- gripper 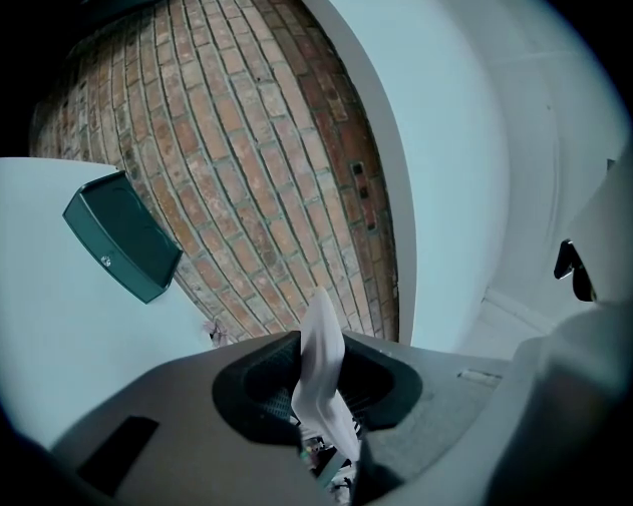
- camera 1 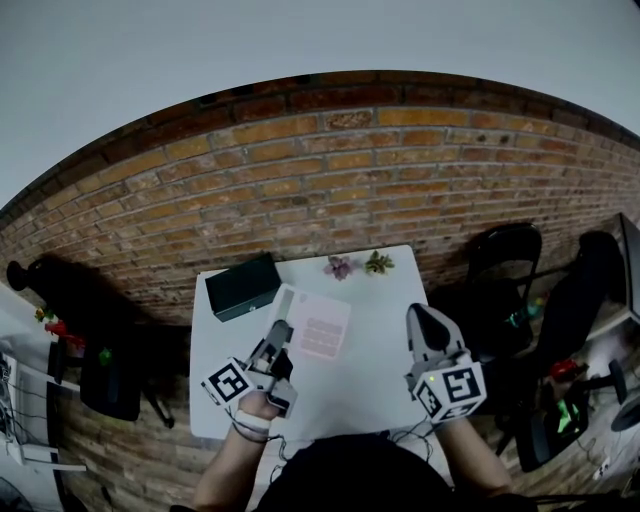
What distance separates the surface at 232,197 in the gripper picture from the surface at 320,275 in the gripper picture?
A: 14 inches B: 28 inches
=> A
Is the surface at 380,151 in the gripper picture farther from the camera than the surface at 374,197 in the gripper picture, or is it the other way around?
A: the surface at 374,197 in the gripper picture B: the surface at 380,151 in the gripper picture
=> A
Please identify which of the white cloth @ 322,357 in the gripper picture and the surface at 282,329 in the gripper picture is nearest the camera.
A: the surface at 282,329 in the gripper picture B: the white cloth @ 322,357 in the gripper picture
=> B
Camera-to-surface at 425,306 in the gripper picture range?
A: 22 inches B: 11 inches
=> A
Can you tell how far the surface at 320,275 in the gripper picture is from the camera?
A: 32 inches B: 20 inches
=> B
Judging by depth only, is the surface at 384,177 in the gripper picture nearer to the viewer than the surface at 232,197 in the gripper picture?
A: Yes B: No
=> B
